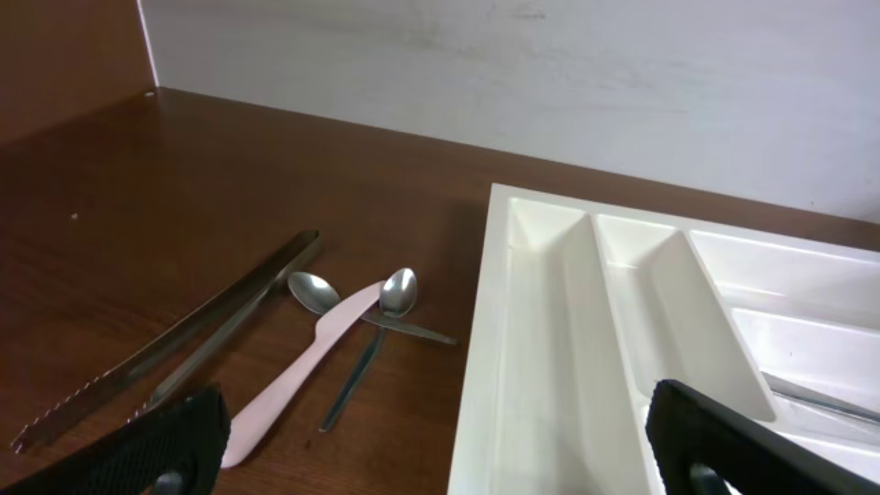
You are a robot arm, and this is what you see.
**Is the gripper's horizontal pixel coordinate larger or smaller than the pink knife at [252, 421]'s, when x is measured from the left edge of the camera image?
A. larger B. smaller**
A

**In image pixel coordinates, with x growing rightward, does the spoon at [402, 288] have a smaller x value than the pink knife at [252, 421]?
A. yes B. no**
B

